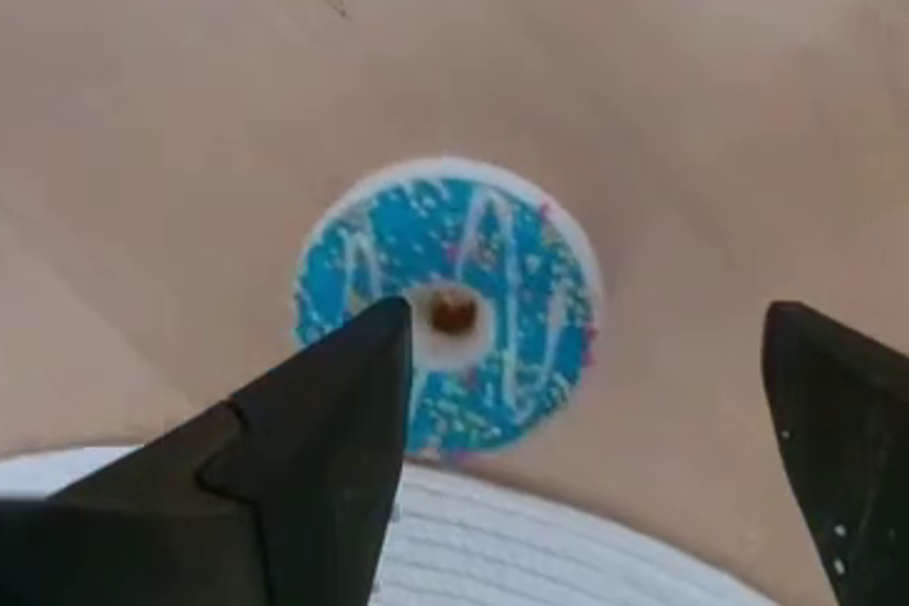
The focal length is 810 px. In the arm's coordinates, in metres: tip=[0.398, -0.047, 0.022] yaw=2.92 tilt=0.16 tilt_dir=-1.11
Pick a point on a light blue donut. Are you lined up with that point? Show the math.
Light blue donut: pixel (440, 229)
Spot straight below the gripper: (596, 317)
Gap right in the image ≈ -0.023 m
Gap up in the image ≈ 0.013 m
Image right, in the arm's axes = (cos(yaw), sin(yaw)) = (cos(2.92), sin(2.92)) = (-0.976, 0.220)
Image up, in the arm's axes = (-sin(yaw), cos(yaw)) = (-0.220, -0.976)
Move = gap right × image right + gap up × image up = -0.023 × (-0.976, 0.220) + 0.013 × (-0.220, -0.976) = (0.020, -0.018) m
Goal = tip + move = (0.398, -0.047) + (0.020, -0.018) = (0.418, -0.065) m
Distance to move = √(0.020² + (-0.018)²) = 0.027 m
Lined up (within 0.02 m)? 0.027 ≥ 0.02, so no
